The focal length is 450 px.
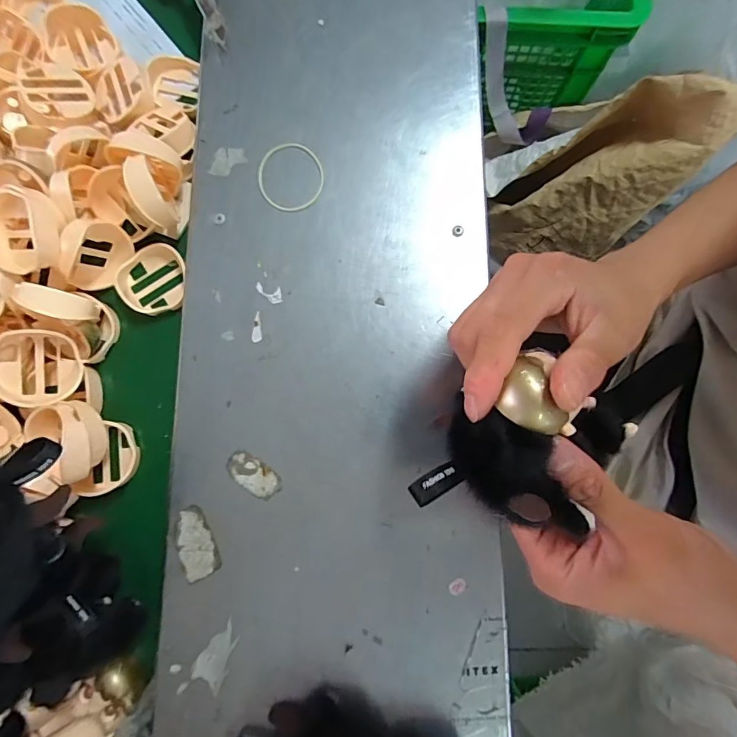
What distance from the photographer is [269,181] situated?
35.9 cm

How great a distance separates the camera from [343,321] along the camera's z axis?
345 millimetres

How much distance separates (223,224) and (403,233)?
14.4 centimetres

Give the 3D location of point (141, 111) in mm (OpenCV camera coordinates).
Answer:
(-196, -222, 382)

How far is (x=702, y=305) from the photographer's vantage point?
38.7cm

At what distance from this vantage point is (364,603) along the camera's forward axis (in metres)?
0.319

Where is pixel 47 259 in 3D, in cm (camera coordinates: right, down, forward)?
(-23.0, -7.8, 32.1)

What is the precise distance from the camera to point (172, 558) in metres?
0.324

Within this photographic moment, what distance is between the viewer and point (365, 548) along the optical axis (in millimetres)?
324

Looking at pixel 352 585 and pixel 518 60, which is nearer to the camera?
pixel 352 585

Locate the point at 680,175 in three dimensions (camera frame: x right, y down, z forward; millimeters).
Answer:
(379, -235, 533)

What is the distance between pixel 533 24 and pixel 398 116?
393mm

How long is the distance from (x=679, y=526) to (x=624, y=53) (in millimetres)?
809

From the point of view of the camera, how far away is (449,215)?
35.4 centimetres

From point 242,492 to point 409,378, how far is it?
5.83 inches

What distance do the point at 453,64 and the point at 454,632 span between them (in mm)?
447

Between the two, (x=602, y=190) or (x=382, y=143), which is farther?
(x=602, y=190)

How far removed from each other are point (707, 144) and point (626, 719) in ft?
2.244

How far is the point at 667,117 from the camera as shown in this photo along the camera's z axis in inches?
21.64

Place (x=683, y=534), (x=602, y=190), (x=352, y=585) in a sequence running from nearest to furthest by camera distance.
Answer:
(x=683, y=534) < (x=352, y=585) < (x=602, y=190)

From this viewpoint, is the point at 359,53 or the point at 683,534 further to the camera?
the point at 359,53

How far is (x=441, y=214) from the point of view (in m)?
0.355

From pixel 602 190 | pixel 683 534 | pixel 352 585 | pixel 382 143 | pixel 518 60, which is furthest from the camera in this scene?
pixel 518 60
